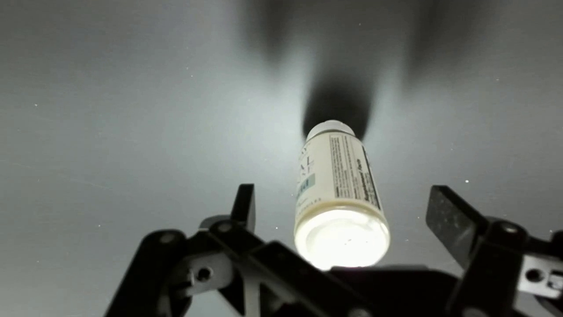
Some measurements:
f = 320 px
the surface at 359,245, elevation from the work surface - 10.8 centimetres
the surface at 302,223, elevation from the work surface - 10.5 centimetres
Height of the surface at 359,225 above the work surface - 10.8 centimetres
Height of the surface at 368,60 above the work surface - 0.0 centimetres
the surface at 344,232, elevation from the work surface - 10.8 centimetres
